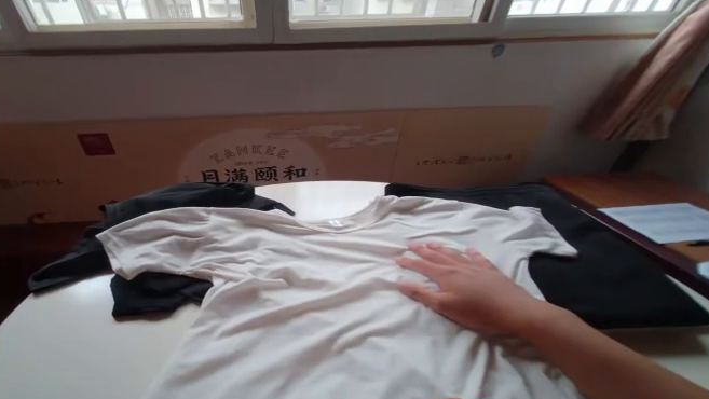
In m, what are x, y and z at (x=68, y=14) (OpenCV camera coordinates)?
(-1.088, -0.938, 1.245)

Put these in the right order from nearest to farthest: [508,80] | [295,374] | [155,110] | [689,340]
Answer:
1. [295,374]
2. [689,340]
3. [155,110]
4. [508,80]

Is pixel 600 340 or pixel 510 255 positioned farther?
pixel 510 255

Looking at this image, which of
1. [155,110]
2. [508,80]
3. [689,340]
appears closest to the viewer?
[689,340]

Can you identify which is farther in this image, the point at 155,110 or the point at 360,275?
the point at 155,110

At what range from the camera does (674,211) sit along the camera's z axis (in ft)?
4.20

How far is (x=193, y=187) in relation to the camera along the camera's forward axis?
0.52 m

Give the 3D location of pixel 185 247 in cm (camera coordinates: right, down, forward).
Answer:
(-22.3, 8.4, 42.0)

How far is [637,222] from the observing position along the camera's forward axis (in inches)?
46.06

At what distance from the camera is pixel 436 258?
1.428 ft

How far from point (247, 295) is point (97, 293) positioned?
0.620ft

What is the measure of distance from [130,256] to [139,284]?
0.171ft

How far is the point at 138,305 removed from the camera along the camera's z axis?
350 millimetres

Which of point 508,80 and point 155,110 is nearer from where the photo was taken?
point 155,110

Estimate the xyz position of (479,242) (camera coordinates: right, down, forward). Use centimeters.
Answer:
(16.0, 7.8, 48.6)

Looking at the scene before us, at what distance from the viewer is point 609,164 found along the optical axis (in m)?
1.73

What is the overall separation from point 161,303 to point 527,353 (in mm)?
383

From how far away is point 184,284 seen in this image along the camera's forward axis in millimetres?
380

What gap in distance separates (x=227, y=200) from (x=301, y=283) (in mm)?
219

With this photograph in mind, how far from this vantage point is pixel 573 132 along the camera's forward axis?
1599 millimetres

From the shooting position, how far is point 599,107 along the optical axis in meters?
1.52

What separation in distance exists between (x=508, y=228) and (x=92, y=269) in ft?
1.88

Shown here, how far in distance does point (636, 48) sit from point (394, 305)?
158.5cm
